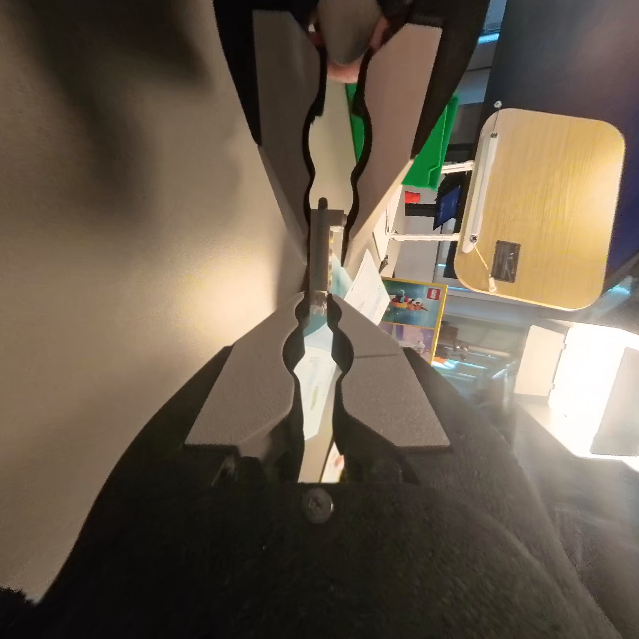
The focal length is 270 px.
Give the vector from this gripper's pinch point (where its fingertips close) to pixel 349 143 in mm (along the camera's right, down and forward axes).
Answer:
(36, -197, 167)

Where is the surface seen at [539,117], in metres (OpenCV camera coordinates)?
(0.394, -0.361, 0.480)

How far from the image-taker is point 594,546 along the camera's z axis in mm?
3140

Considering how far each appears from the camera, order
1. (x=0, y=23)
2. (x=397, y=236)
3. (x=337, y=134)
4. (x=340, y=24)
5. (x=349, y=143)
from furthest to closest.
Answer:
1. (x=397, y=236)
2. (x=349, y=143)
3. (x=337, y=134)
4. (x=340, y=24)
5. (x=0, y=23)

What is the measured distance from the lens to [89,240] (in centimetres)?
10.5

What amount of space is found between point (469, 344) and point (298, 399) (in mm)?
800

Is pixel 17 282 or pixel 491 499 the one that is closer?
pixel 491 499

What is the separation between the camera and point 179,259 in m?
0.143

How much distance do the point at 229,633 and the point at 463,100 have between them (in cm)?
285.5

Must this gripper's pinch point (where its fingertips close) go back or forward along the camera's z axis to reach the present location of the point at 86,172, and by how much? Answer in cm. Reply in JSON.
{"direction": "back", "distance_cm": 5.3}

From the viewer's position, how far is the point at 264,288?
0.217 m

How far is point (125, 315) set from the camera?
0.123m

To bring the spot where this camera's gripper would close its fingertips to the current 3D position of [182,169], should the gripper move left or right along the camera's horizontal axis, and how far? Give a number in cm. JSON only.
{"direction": "left", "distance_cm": 6.9}

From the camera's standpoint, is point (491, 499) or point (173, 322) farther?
point (173, 322)

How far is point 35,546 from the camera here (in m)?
0.108

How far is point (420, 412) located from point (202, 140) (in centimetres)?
16.5

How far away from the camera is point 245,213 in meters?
0.182

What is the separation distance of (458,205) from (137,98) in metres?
1.849

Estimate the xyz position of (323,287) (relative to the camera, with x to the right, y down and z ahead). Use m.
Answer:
(0.002, -0.017, 0.139)

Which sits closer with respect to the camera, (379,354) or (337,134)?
(379,354)

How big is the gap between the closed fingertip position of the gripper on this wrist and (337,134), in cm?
23.0

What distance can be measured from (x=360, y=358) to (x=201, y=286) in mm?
113

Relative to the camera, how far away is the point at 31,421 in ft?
0.326

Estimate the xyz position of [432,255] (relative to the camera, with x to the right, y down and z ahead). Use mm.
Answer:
(1838, -1042, 4362)

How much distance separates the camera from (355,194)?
135 millimetres

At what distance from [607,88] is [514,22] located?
16.46 inches

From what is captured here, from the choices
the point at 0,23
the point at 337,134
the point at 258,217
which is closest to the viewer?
the point at 0,23
